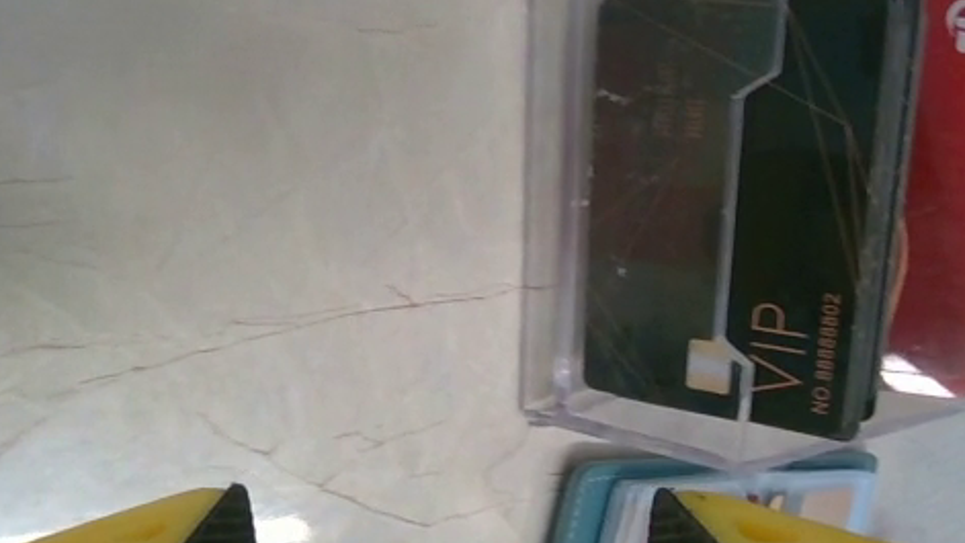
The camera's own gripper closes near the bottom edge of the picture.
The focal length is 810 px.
How much up-down offset separates the black VIP card at x=724, y=205 from the TCP's approach line in the tool frame? Answer in a sentence.
Answer:
In the tool frame, the black VIP card at x=724, y=205's up/down displacement from the approach line is 0.007 m up.
Relative to the gripper, how far over to the left or right is the black VIP card at x=724, y=205? Answer in a sentence.
Answer:
The lateral move that lines the hand up with the black VIP card at x=724, y=205 is 0.054 m right.
How far forward of the tool tip is the black VIP card at x=724, y=205, along the tool axis? Answer in a sentence.
Answer:
Along where the gripper points, the separation between its tips and the black VIP card at x=724, y=205 is 0.075 m.
